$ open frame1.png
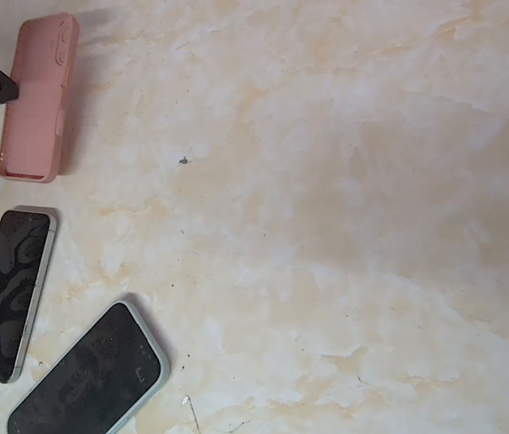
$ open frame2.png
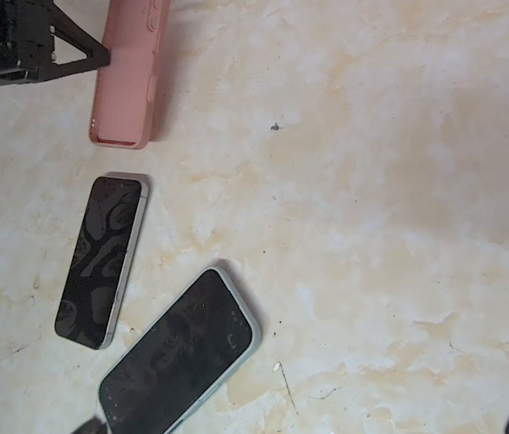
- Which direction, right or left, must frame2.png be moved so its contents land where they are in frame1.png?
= left
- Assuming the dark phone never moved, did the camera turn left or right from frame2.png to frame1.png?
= right
